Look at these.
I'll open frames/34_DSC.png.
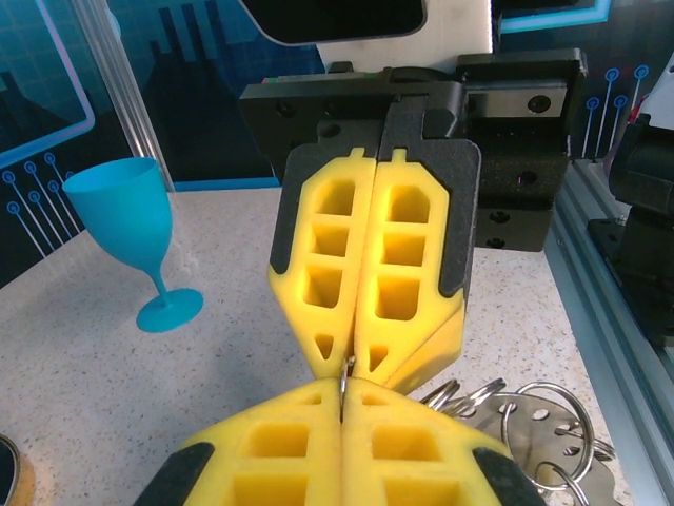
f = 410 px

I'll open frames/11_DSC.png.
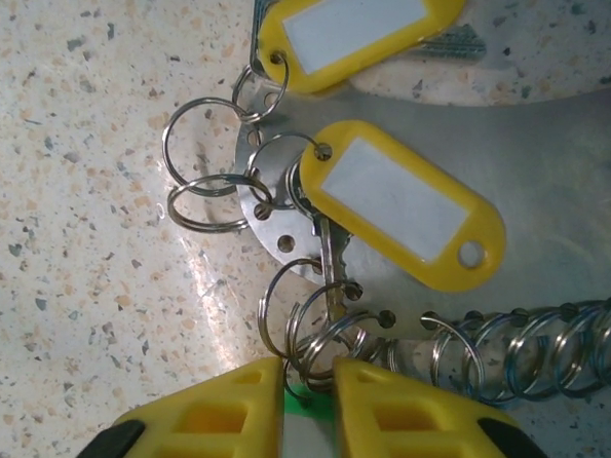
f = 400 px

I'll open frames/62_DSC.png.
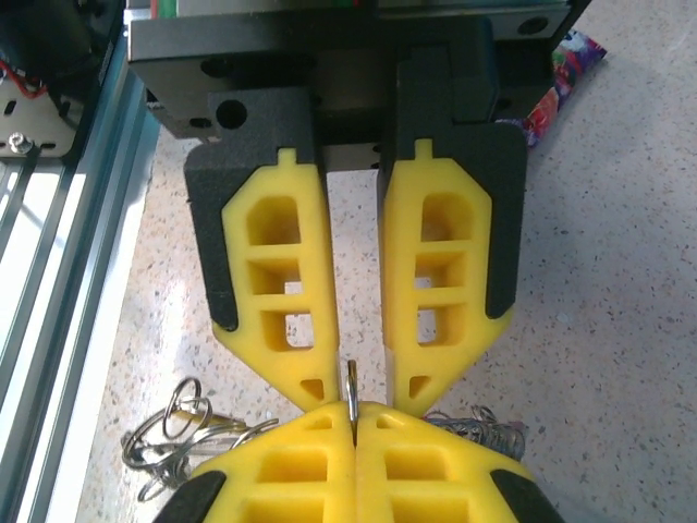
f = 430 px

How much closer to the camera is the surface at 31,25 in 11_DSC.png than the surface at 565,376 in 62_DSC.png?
153 millimeters
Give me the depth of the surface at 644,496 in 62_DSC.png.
231 millimeters
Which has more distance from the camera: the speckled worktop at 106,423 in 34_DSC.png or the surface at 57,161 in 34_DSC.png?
the surface at 57,161 in 34_DSC.png
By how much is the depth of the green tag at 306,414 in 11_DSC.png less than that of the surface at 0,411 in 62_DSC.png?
139 millimeters
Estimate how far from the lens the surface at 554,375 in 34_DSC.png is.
319 millimeters
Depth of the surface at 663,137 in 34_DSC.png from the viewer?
324 millimeters
